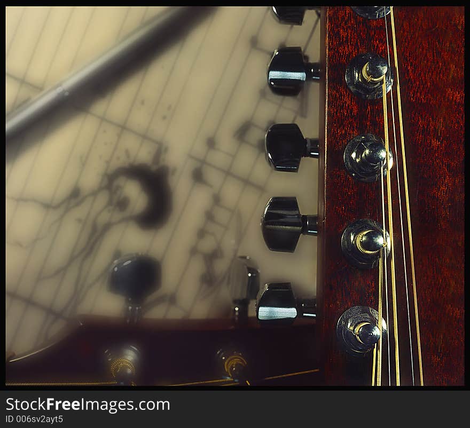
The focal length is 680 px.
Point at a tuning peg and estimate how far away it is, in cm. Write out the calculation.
Location: (134, 280)
Opposite edges: (128, 321), (138, 254)
Apparent size = √((138 - 128)² + (321 - 254)²) = 68 px
True size ≈ 2.6 cm
Distance from the camera = focal length · true size / apparent size = 680 · 2.6 / 68 = 26.0 cm
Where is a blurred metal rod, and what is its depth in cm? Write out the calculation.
Location: (106, 64)
Opposite edges: (5, 128), (209, 8)
Apparent size = √((209 - 5)² + (128 - 8)²) = 237 px
True size ≈ 9.1 cm
Distance from the camera = focal length · true size / apparent size = 680 · 9.1 / 237 = 26.1 cm
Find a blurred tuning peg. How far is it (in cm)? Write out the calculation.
Location: (243, 285)
Opposite edges: (240, 322), (245, 255)
Apparent size = √((245 - 240)² + (322 - 255)²) = 67 px
True size ≈ 2.5 cm
Distance from the camera = focal length · true size / apparent size = 680 · 2.5 / 67 = 25.4 cm
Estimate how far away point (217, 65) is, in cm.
26.2
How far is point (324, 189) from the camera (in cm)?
17.9
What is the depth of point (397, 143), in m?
0.182
